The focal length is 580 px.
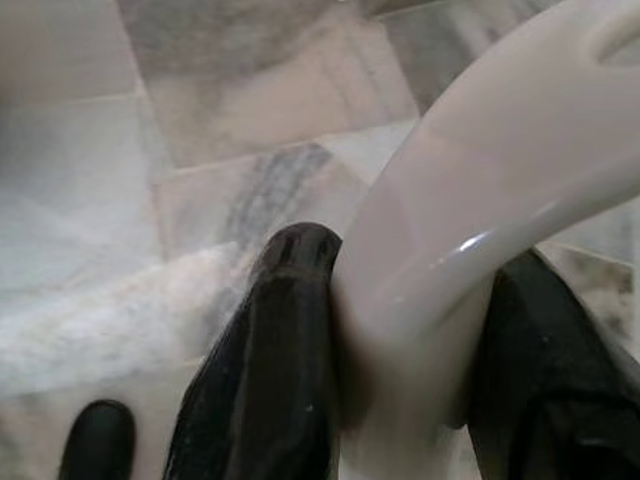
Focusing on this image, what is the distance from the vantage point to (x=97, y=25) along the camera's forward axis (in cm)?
66.4

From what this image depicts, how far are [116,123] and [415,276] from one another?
65.9 centimetres

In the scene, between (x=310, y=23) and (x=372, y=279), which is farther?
(x=310, y=23)

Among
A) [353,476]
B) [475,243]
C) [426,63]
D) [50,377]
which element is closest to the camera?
[475,243]

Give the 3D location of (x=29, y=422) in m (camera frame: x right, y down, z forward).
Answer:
(-0.307, 0.192, 0.603)

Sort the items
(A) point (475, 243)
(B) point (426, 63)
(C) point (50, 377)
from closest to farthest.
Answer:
1. (A) point (475, 243)
2. (C) point (50, 377)
3. (B) point (426, 63)

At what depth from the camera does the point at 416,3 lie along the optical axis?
0.750m

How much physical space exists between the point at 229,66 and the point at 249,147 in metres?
0.105

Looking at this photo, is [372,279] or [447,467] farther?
[447,467]

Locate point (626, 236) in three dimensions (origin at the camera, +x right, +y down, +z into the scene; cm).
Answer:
(42.6, -0.6, 81.4)

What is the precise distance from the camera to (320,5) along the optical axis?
73.0 cm

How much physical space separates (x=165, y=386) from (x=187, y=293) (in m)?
0.104

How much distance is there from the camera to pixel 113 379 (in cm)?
62.5

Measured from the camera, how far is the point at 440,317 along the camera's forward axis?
0.064 meters

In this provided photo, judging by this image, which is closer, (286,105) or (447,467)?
(447,467)

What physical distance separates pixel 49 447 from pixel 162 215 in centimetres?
27.3

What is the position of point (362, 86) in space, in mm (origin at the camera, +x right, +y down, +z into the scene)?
(54, -196, 728)

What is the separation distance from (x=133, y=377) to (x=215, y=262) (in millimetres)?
154

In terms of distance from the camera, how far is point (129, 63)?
0.666 metres

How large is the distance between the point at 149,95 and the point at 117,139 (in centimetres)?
6.5

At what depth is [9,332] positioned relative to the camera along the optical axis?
2.002ft

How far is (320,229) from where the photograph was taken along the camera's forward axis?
83 mm

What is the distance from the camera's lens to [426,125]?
0.215 feet
